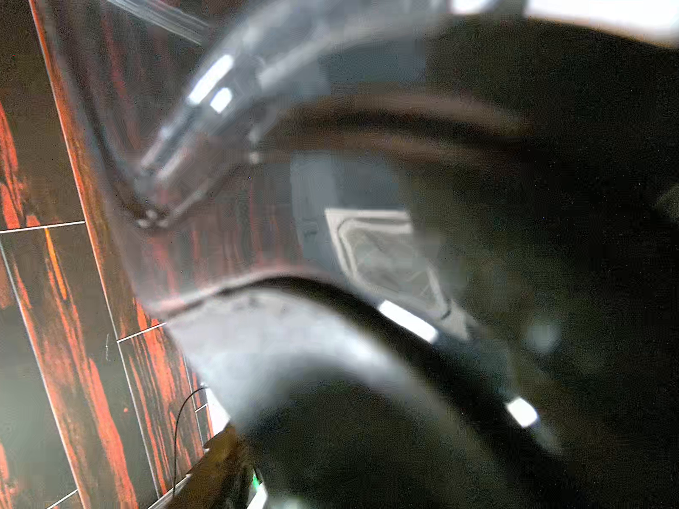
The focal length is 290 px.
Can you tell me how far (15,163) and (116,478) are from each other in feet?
1.932

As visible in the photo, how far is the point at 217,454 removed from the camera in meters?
0.091

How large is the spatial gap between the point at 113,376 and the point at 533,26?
2.439ft

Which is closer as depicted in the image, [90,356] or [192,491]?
[192,491]

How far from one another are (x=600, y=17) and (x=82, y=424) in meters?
0.786

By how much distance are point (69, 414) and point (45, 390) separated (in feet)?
0.202

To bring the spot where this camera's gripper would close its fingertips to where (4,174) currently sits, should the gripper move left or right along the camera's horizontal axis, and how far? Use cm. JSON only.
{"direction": "left", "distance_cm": 52.8}

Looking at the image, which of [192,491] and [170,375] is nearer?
[192,491]

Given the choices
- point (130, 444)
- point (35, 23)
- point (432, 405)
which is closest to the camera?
point (432, 405)

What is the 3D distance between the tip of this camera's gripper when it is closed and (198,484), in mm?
39

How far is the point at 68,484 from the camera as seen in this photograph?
1.615ft

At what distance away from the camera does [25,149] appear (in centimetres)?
42.7

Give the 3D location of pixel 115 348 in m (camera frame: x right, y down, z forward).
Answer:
(-0.455, 0.176, 0.541)

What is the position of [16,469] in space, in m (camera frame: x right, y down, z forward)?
(-0.544, 0.337, 0.437)

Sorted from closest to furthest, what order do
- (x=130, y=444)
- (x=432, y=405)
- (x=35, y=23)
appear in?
(x=432, y=405) < (x=35, y=23) < (x=130, y=444)

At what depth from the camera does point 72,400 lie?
492 millimetres

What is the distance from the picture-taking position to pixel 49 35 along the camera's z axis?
440mm

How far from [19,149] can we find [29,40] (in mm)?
167

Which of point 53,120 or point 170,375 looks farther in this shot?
point 170,375

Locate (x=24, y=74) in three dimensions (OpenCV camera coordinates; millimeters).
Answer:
(-514, -274, 421)

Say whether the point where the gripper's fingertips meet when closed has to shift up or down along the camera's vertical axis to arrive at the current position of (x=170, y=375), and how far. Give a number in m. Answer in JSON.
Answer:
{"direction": "down", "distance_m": 0.210}

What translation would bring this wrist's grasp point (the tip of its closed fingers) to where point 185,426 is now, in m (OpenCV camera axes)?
(-0.367, 0.337, 0.568)

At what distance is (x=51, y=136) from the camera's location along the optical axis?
45.1 centimetres

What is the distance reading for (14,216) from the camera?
0.422 meters

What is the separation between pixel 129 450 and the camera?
0.571 meters

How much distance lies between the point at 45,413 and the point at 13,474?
0.295 ft

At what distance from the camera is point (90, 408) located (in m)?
0.513
